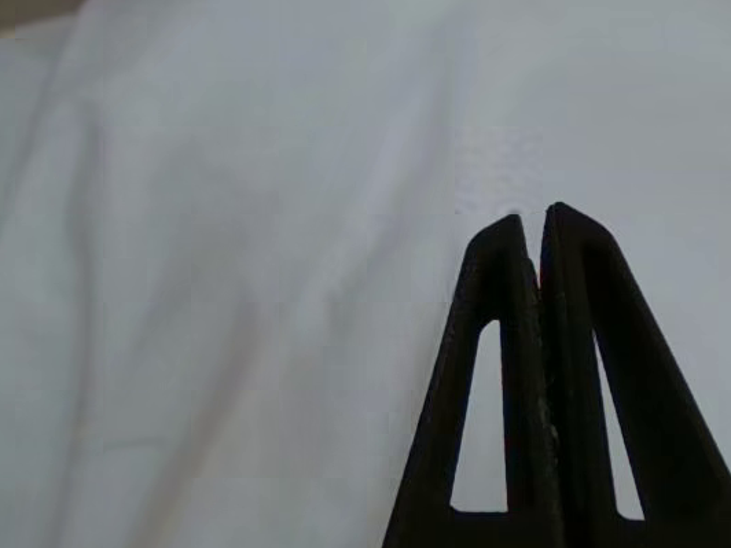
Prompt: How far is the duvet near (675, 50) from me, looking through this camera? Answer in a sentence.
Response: Seen from the camera, the duvet near (675, 50) lies at a depth of 38 centimetres.

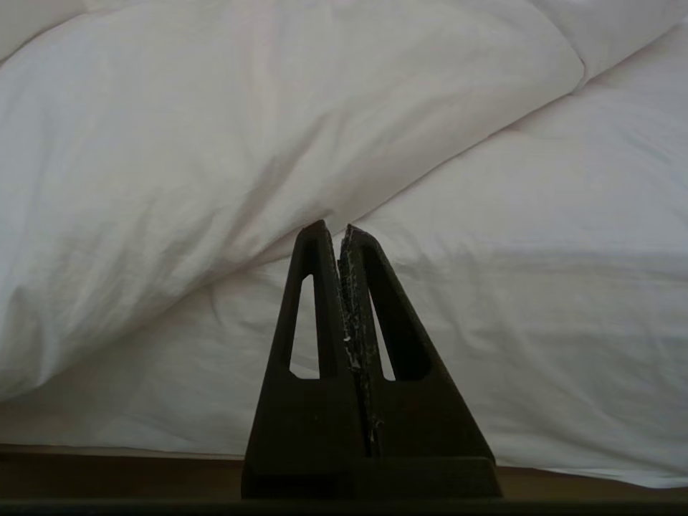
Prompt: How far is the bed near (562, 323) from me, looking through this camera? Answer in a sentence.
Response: Seen from the camera, the bed near (562, 323) lies at a depth of 35 centimetres.

